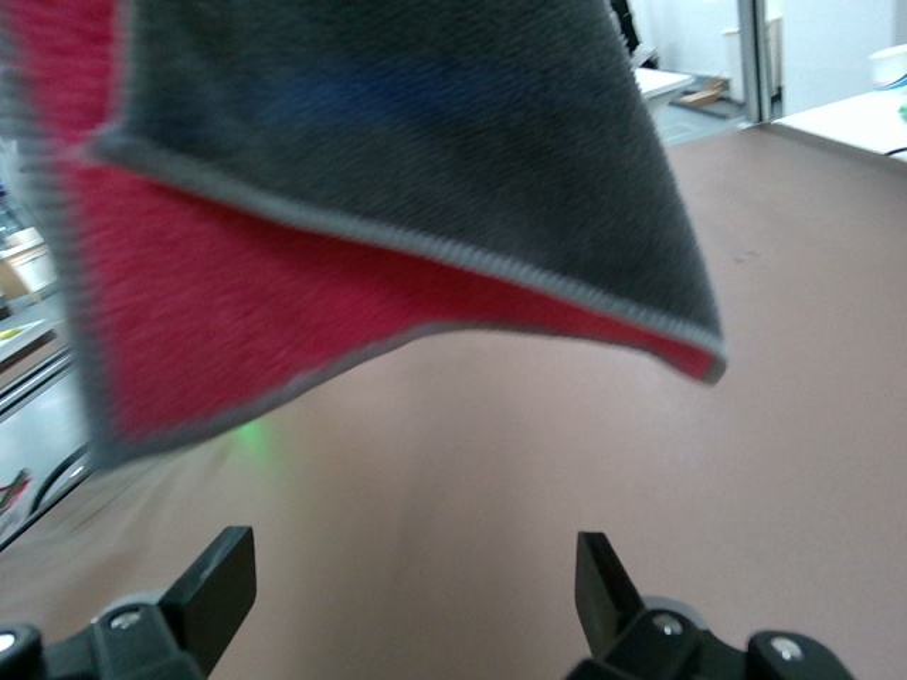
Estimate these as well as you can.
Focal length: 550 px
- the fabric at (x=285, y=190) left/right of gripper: left
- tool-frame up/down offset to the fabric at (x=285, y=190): up by 4.0 inches
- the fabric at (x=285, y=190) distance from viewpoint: 5.7 inches
